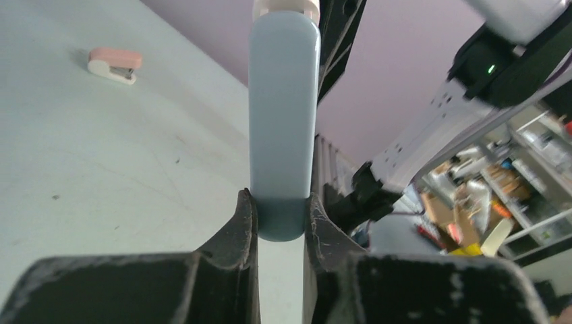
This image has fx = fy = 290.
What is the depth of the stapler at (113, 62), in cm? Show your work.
True span: about 4.4 cm
Opposite edges: (109, 78), (118, 49)
Apparent span = sqrt((118 - 109)^2 + (78 - 49)^2) = 30 px
Depth = focal length * true span / apparent span = 290 * 4.4 / 30 = 42.5 cm
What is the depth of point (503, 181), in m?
3.57
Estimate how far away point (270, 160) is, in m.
0.12
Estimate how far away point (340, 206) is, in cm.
58.5
